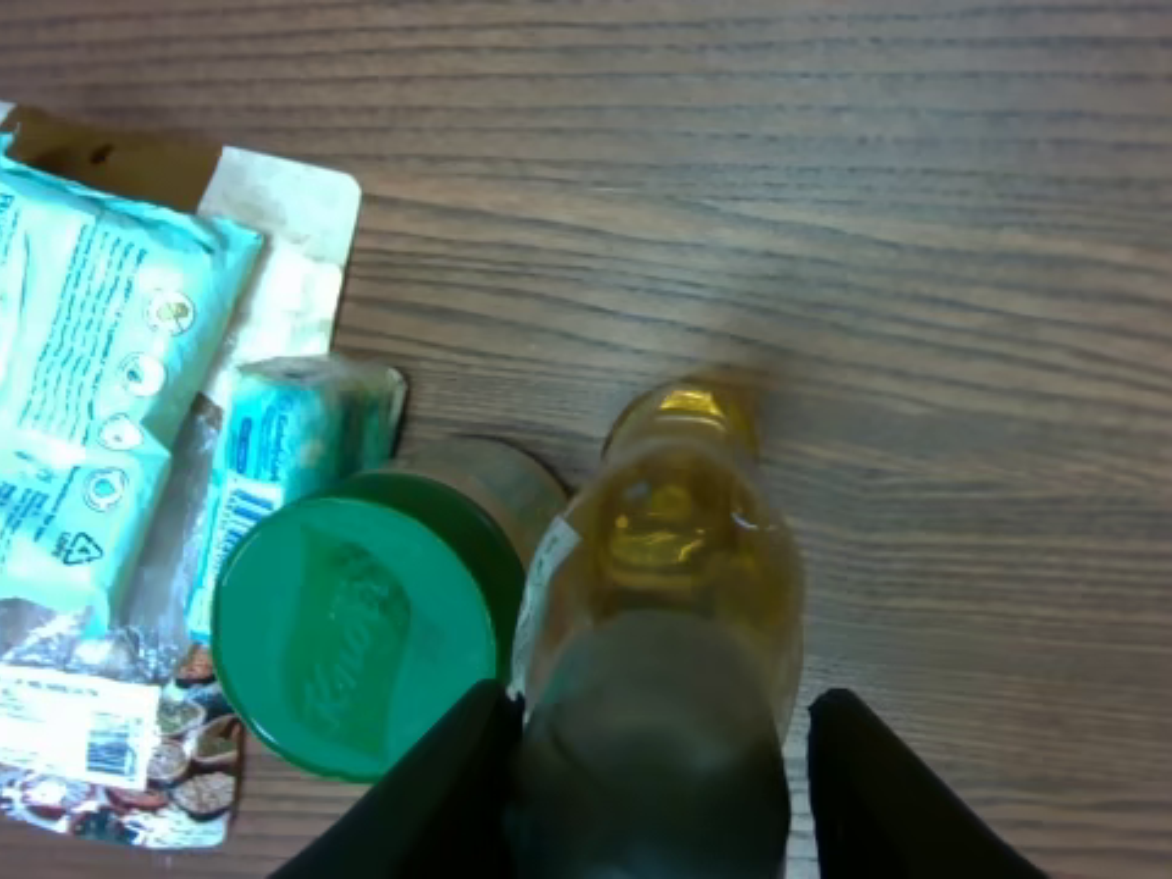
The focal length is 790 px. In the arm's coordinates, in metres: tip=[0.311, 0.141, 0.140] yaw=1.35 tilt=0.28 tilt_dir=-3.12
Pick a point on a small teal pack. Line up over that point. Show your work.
Small teal pack: pixel (313, 416)
Spot straight below the gripper: (682, 726)
Gap right in the image: about -0.102 m
Gap up in the image: about 0.023 m
Image right, in the arm's axes = (cos(yaw), sin(yaw)) = (cos(1.35), sin(1.35)) = (0.219, 0.976)
Image up, in the arm's axes = (-sin(yaw), cos(yaw)) = (-0.976, 0.219)
Move = gap right * image right + gap up * image up = -0.102 * (0.219, 0.976) + 0.023 * (-0.976, 0.219) = (-0.045, -0.095) m
Target = tip + move = (0.311, 0.141) + (-0.045, -0.095) = (0.266, 0.046) m
Distance to move = sqrt((-0.045)^2 + (-0.095)^2) = 0.105 m
Already lined up (within 0.02 m)? 0.105 >= 0.02, so no
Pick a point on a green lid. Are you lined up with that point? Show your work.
Green lid: pixel (367, 596)
Spot straight below the gripper: (682, 726)
Gap right in the image: about -0.072 m
Gap up in the image: about -0.011 m (measured parallel to the ground, though from here the point appears above the landing spot)
Image right, in the arm's axes = (cos(yaw), sin(yaw)) = (cos(1.35), sin(1.35)) = (0.219, 0.976)
Image up, in the arm's axes = (-sin(yaw), cos(yaw)) = (-0.976, 0.219)
Move = gap right * image right + gap up * image up = -0.072 * (0.219, 0.976) + (-0.011) * (-0.976, 0.219) = (-0.005, -0.073) m
Target = tip + move = (0.311, 0.141) + (-0.005, -0.073) = (0.306, 0.068) m
Distance to move = sqrt((-0.005)^2 + (-0.073)^2) = 0.073 m
Lined up (within 0.02 m)? 0.073 >= 0.02, so no
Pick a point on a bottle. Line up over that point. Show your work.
Bottle: pixel (655, 658)
Spot straight below the gripper: (682, 726)
Gap right in the image: about -0.002 m
Gap up in the image: about 0.014 m
Image right, in the arm's axes = (cos(yaw), sin(yaw)) = (cos(1.35), sin(1.35)) = (0.219, 0.976)
Image up, in the arm's axes = (-sin(yaw), cos(yaw)) = (-0.976, 0.219)
Move = gap right * image right + gap up * image up = -0.002 * (0.219, 0.976) + 0.014 * (-0.976, 0.219) = (-0.014, 0.001) m
Target = tip + move = (0.311, 0.141) + (-0.014, 0.001) = (0.297, 0.142) m
Distance to move = sqrt((-0.014)^2 + 0.001^2) = 0.014 m
Already lined up (within 0.02 m)? 0.014 < 0.02, so yes
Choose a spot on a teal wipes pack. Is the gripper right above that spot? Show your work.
Teal wipes pack: pixel (74, 282)
Spot straight below the gripper: (682, 726)
Gap right in the image: about -0.174 m
Gap up in the image: about 0.057 m
Image right, in the arm's axes = (cos(yaw), sin(yaw)) = (cos(1.35), sin(1.35)) = (0.219, 0.976)
Image up, in the arm's axes = (-sin(yaw), cos(yaw)) = (-0.976, 0.219)
Move = gap right * image right + gap up * image up = -0.174 * (0.219, 0.976) + 0.057 * (-0.976, 0.219) = (-0.094, -0.157) m
Target = tip + move = (0.311, 0.141) + (-0.094, -0.157) = (0.217, -0.016) m
Distance to move = sqrt((-0.094)^2 + (-0.157)^2) = 0.183 m
Lined up (within 0.02 m)? 0.183 >= 0.02, so no
